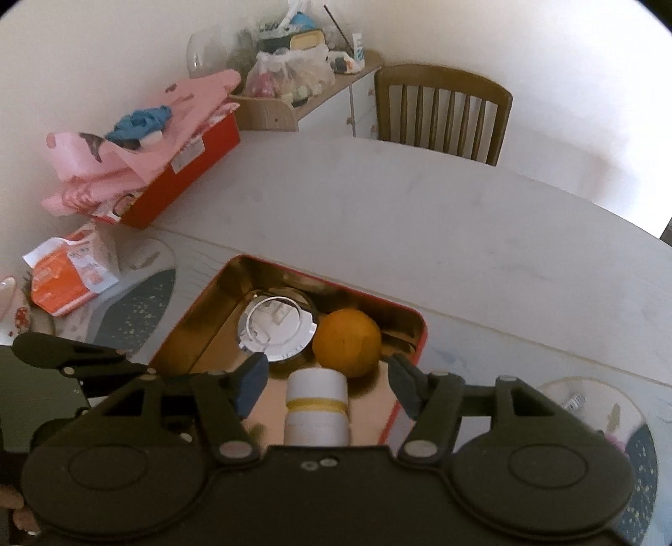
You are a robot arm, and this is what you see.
The distance between the lens and the spot at pixel (202, 296) is 25.5 cm.
Along the camera's viewing axis, the spot at pixel (389, 207) is 39.2 cm out.
The distance between the camera and the spot at pixel (397, 129) comes out to 100.4 cm.
A string stretched from the spot at pixel (202, 296) to the spot at pixel (389, 207) would measure 25.8 cm.
